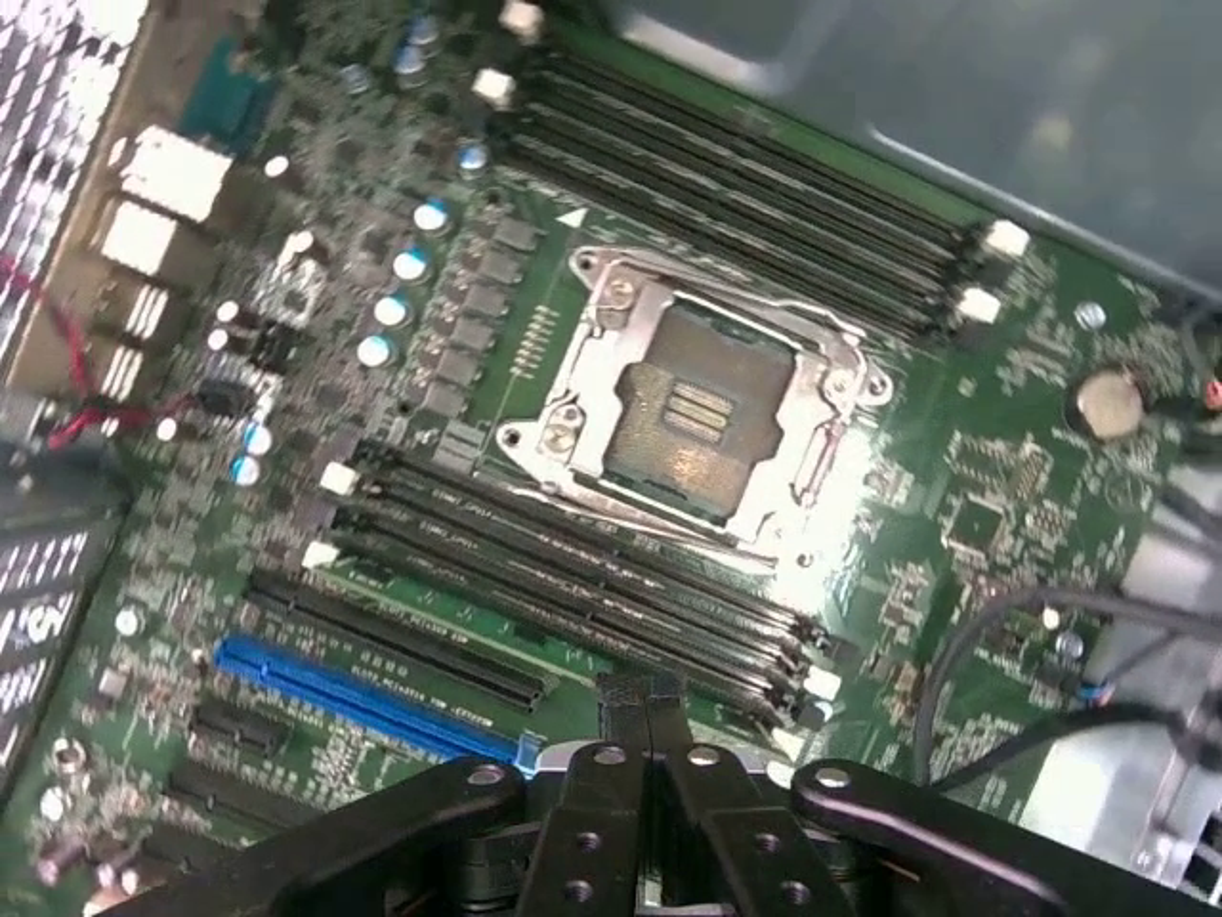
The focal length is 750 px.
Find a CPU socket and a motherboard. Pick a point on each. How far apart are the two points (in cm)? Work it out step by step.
CPU socket: pixel (707, 396), depth: about 22.0 cm
Motherboard: pixel (579, 371), depth: about 21.6 cm
Gap across the image: about 3.8 cm
Depth gap = 22.0 - 21.6 = 0.4 cm
Distance = sqrt(gap across the image^2 + depth gap^2) = sqrt(3.8^2 + 0.4^2) = 3.8 cm
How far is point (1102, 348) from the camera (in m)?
0.23
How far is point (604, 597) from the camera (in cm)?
22.2
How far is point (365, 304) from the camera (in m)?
0.22
